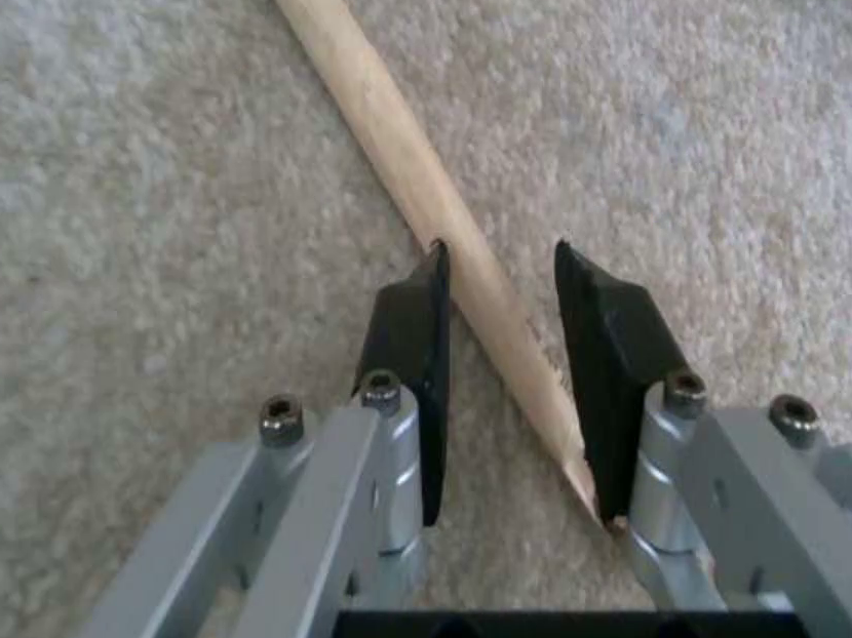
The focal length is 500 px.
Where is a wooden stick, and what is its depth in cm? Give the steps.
Position in the image: (400, 153)
Opposite edges: (408, 223), (458, 193)
Size in the image = sqrt((458 - 408)^2 + (223 - 193)^2) = 58 px
Physical size: about 1.6 cm
Distance = focal length * physical size / size in the image = 500 * 1.6 / 58 = 13.8 cm
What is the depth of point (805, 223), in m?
0.194
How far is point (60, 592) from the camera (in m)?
0.099
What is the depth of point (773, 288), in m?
0.179
